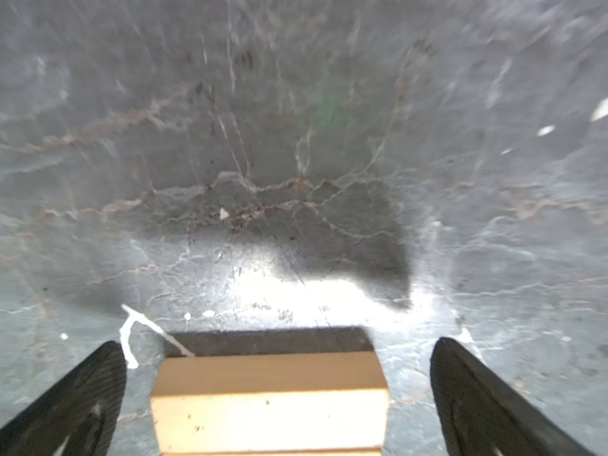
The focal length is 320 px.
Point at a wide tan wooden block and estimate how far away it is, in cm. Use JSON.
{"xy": [296, 401], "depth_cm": 9.9}
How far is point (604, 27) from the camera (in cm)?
8.2
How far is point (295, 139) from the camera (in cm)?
8.9
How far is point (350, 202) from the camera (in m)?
0.095
